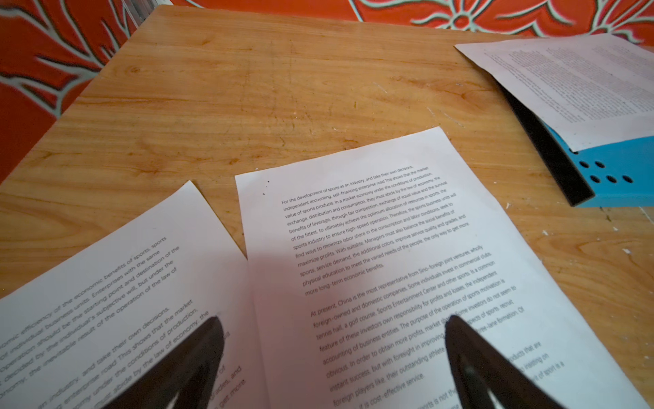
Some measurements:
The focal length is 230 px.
**Question:** Is the spot at pixel (569, 134) nearer to the point the photo was taken from than the spot at pixel (521, 304)? Return a boolean.
**Answer:** False

**Question:** how about the spot at pixel (88, 16), is it farther than 600 mm from the camera
Return a boolean.
**Answer:** False

**Question:** Which one is more distant from the lens: the spot at pixel (481, 308) or the spot at pixel (138, 108)?
**Answer:** spot at pixel (138, 108)

**Question:** Find the depth of the spot at pixel (493, 233). Measure in mm. Digits only.
**Answer:** 186

